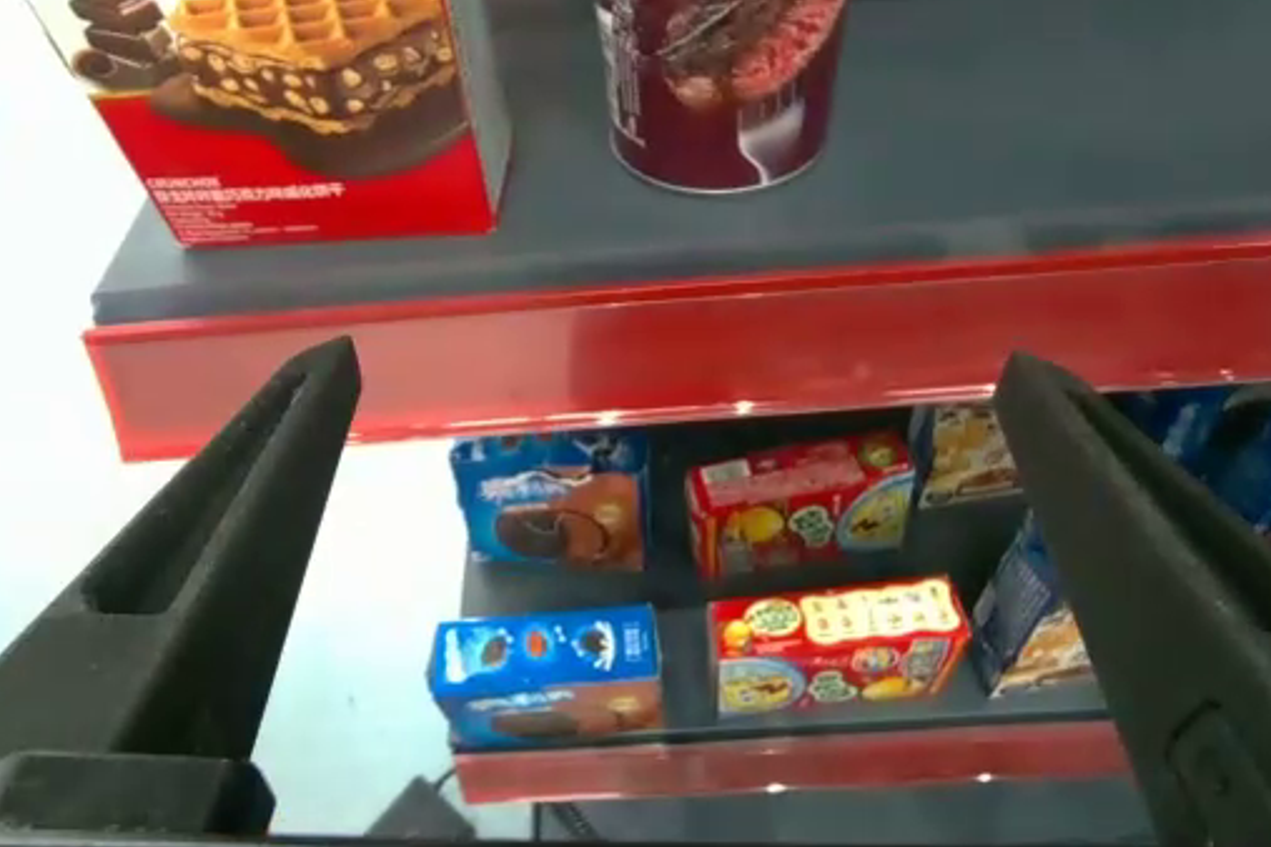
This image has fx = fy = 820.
Q1. Is the wafer box at pixel (292, 83) a place that the orange box at pixel (826, 647) reaches by moving closer to the camera or farther from the camera?
A1. Closer.

Q2. Relative to where the wafer box at pixel (292, 83) is in the frame, is the orange box at pixel (826, 647) up or down?
A2. Down.

Q3. Which way, left or right, should the wafer box at pixel (292, 83) be dragged across the image to reach the orange box at pixel (826, 647)?
A3. Right.

